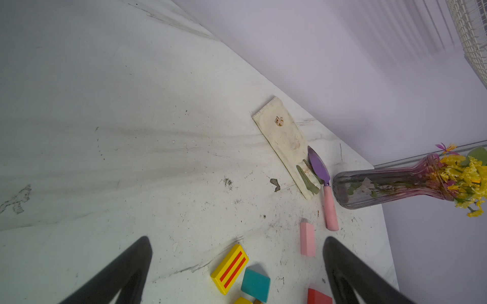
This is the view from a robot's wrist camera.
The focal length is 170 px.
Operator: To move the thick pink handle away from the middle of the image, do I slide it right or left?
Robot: right
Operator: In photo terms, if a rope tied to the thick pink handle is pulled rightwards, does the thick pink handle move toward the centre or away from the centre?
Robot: away from the centre
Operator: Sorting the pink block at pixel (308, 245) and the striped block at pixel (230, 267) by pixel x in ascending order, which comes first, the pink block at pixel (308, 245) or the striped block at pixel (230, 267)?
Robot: the striped block
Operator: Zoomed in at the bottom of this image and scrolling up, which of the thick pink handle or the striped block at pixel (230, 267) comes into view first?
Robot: the striped block
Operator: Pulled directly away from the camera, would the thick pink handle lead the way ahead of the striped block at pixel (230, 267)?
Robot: yes
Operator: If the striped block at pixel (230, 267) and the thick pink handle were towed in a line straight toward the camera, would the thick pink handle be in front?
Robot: no
